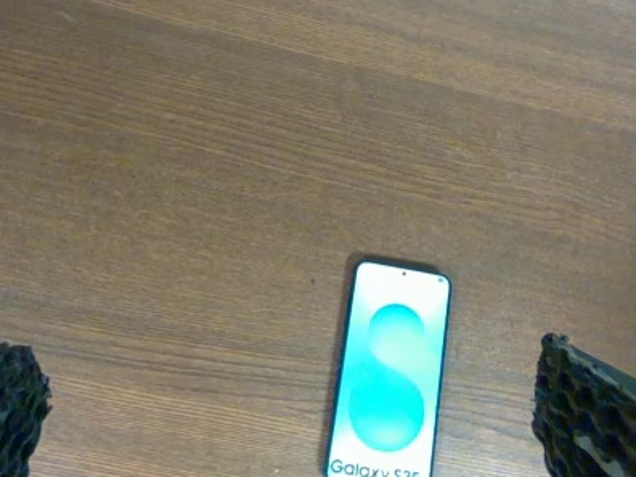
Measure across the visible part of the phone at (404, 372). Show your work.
Physical size: about 7.4 cm
Edges: (341, 366), (440, 376)
Size in the image = sqrt((440 - 341)^2 + (376 - 366)^2) = 100 px
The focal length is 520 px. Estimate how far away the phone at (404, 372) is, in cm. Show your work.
Depth = focal length * physical size / size in the image = 520 * 7.4 / 100 = 38.5 cm
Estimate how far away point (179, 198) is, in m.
0.396
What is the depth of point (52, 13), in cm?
41.7
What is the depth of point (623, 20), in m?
0.484
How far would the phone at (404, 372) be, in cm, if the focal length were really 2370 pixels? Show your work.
Depth = focal length * physical size / size in the image = 2370 * 7.4 / 100 = 175.4 cm
